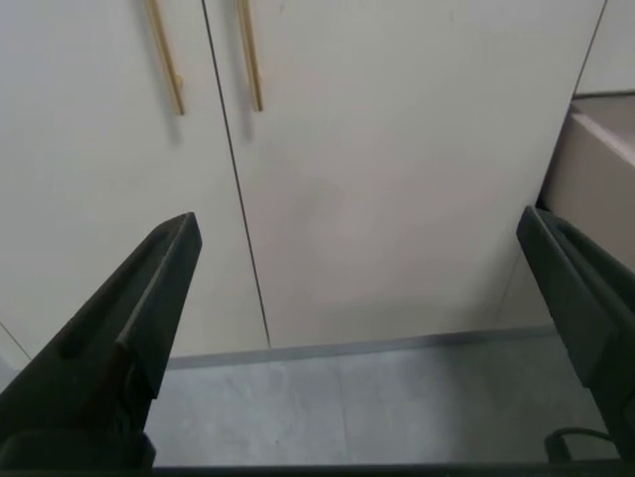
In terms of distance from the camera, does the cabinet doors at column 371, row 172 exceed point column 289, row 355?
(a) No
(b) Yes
(a)
